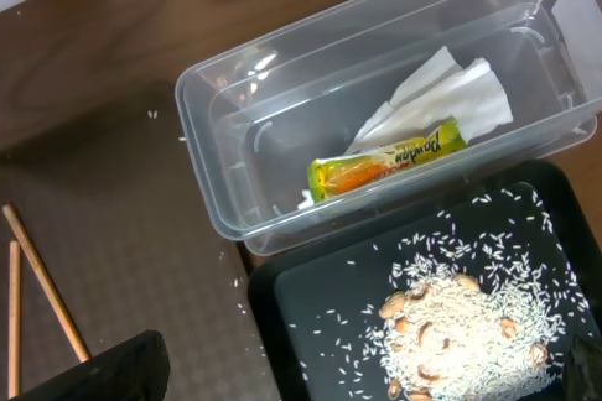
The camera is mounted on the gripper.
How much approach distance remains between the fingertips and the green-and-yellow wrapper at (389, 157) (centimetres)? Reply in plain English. The green-and-yellow wrapper at (389, 157) is 25.2 cm ahead.
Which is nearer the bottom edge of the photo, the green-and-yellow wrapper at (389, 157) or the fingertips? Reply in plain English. The fingertips are nearer the bottom of the photo than the green-and-yellow wrapper at (389, 157).
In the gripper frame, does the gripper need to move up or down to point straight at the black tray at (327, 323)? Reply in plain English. You'd move down.
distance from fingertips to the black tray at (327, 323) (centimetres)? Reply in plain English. Estimated at 26.2 cm.
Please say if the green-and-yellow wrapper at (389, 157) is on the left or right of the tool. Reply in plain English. Right, as far as I can tell.
